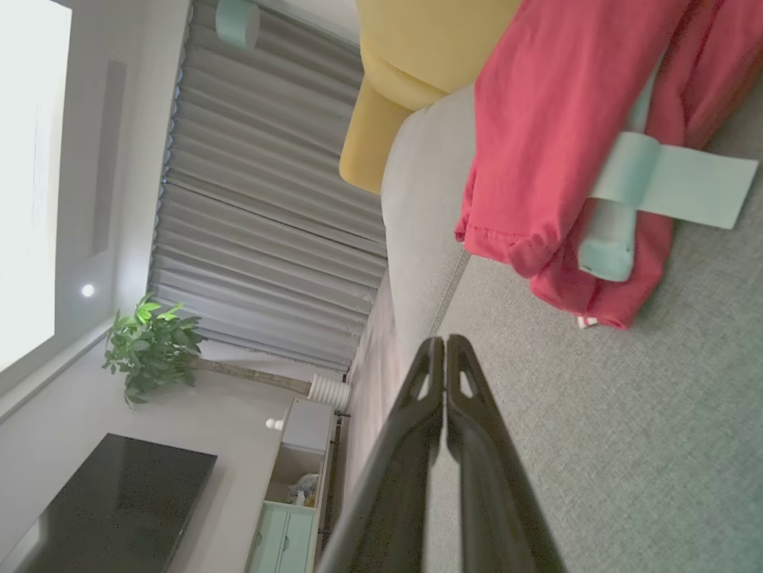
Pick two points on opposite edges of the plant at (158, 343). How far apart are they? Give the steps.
Actual size: about 72.9 cm
Opposite edges: (104, 363), (195, 330)
Size in pixels = sqrt((195 - 104)^2 + (363 - 330)^2) = 97 px
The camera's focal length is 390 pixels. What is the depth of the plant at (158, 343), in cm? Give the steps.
Distance from the camera = focal length * actual size / size in pixels = 390 * 72.9 / 97 = 293.1 cm
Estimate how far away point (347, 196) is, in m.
3.55
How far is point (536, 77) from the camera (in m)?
0.18
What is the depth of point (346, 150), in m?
2.65
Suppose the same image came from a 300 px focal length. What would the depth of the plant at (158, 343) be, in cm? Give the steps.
Distance from the camera = focal length * actual size / size in pixels = 300 * 72.9 / 97 = 225.5 cm
